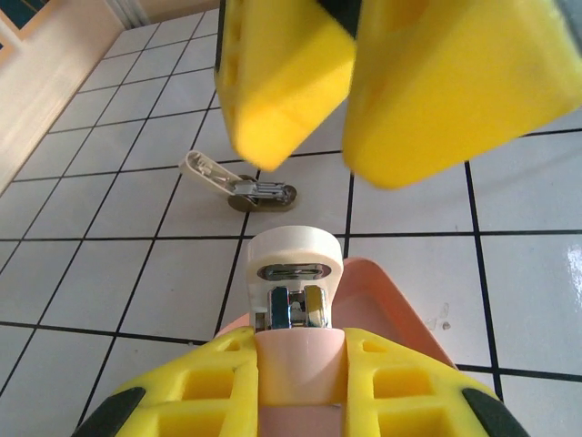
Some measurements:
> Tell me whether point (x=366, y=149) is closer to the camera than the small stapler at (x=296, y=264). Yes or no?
Yes
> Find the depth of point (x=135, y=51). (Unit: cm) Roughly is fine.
65 centimetres
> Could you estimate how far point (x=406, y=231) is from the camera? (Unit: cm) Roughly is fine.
29 centimetres
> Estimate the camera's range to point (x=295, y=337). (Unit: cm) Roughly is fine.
8 centimetres
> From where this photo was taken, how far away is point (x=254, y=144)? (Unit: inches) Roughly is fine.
4 inches
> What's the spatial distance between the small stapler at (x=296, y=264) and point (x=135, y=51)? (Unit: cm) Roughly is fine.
71 centimetres
